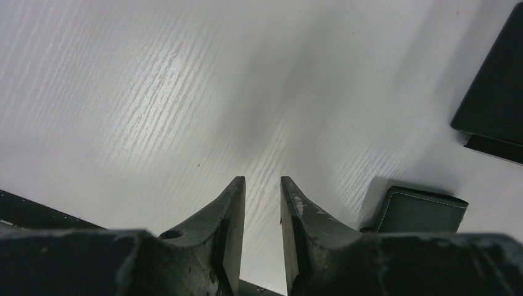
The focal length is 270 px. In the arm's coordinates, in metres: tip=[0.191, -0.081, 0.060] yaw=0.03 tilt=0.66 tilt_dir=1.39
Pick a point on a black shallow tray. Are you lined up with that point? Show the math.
Black shallow tray: at (489, 115)
Going straight down, the gripper lands at: (251, 157)
Error right in the picture ~ 0.167 m
Error up in the picture ~ 0.030 m
Picture right, in the arm's axes = (cos(yaw), sin(yaw)) = (cos(0.03), sin(0.03)) = (1.000, 0.030)
Picture up, in the arm's axes = (-sin(yaw), cos(yaw)) = (-0.030, 1.000)
Move = error right * picture right + error up * picture up = 0.167 * (1.000, 0.030) + 0.030 * (-0.030, 1.000) = (0.166, 0.035) m
New position = tip + move = (0.191, -0.081) + (0.166, 0.035) = (0.357, -0.046) m
Distance to move = sqrt(0.166**2 + 0.035**2) = 0.170 m
Lined up (within 0.02 m)? 0.170 >= 0.02, so no
